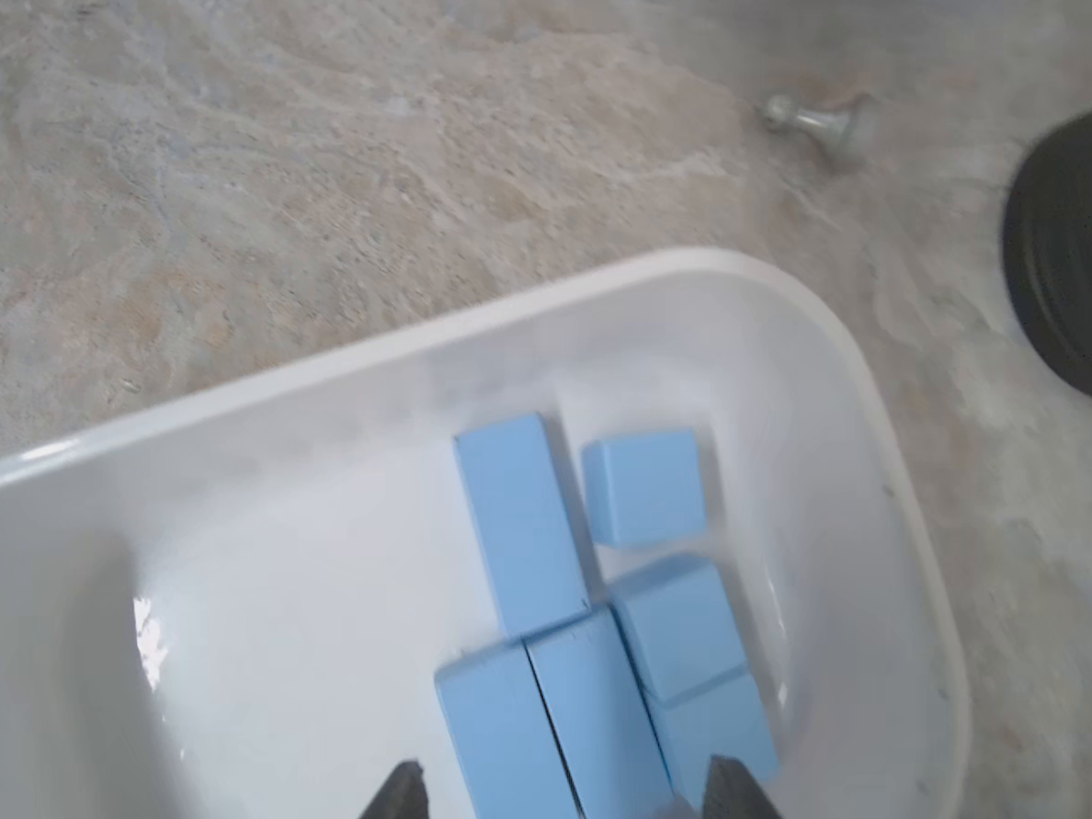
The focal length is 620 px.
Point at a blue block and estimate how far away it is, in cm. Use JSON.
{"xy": [607, 741], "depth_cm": 18.3}
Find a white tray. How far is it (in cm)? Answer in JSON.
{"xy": [6, 802], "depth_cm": 15.9}
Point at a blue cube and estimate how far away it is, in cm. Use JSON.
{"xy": [643, 469], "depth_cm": 18.4}
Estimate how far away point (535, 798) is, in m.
0.179
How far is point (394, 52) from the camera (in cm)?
21.7
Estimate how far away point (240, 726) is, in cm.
18.7
